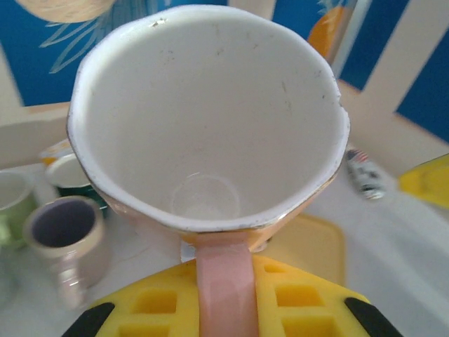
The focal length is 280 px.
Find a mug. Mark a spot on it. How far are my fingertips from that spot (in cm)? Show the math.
Where the fingertips would meet: at (229, 270), depth ≈ 9.4 cm
Mug: at (64, 231), depth ≈ 37.4 cm
Forward = object depth − fingertip depth = 37.4 − 9.4 = 28.0 cm
Right of the fingertips ≈ -22.0 cm
Down from the fingertips ≈ 5.2 cm
Straight-line distance = √(forward² + right² + down²) = √(28.0² + (-22.0)² + 5.2²) = 36.0 cm
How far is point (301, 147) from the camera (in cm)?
11.2
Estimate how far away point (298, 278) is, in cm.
7.4
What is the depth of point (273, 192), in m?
0.14
